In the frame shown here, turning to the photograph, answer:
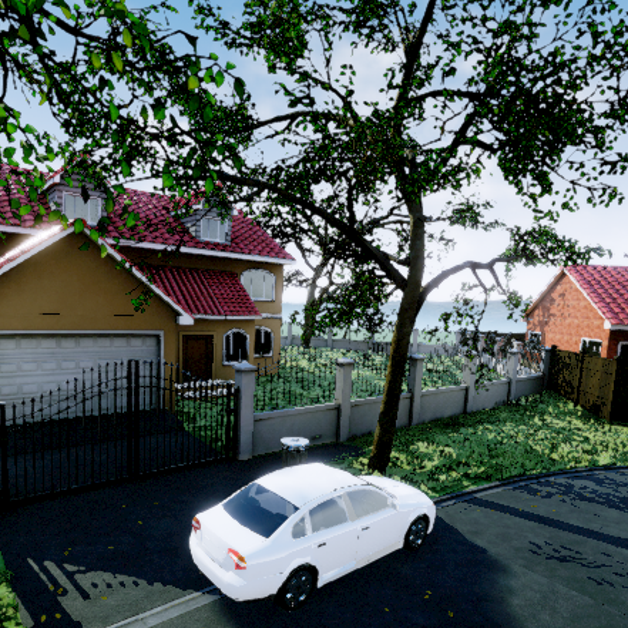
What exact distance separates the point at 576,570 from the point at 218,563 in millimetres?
5996

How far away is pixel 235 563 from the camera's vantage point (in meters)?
5.55

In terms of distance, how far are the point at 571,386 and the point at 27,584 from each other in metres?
22.2

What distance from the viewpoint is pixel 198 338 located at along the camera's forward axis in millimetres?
19637

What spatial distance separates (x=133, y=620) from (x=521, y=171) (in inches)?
466

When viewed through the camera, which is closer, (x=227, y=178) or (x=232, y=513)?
(x=232, y=513)

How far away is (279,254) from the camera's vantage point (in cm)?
2448

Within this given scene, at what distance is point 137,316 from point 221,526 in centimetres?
923

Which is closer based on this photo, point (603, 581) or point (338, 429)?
point (603, 581)

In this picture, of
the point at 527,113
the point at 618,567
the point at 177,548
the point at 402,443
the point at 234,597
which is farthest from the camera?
the point at 402,443

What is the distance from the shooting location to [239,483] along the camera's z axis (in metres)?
9.91

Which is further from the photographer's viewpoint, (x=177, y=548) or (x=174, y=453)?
(x=174, y=453)

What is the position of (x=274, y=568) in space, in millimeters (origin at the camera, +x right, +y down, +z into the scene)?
(-537, 3378, 5656)

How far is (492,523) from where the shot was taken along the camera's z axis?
9.07 meters

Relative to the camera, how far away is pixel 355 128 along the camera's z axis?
9.38 metres

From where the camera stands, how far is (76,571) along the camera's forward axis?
624cm

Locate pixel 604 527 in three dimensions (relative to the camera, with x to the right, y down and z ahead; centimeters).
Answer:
(585, 437, 924)

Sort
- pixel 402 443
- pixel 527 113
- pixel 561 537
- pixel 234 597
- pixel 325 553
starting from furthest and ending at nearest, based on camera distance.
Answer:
1. pixel 402 443
2. pixel 527 113
3. pixel 561 537
4. pixel 325 553
5. pixel 234 597

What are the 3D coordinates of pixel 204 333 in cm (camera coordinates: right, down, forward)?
(-487, 95, 1968)

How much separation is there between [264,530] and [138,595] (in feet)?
6.64

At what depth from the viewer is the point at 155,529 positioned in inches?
301

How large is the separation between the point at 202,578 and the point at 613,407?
58.3ft

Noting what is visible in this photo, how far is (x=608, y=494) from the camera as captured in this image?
36.3ft
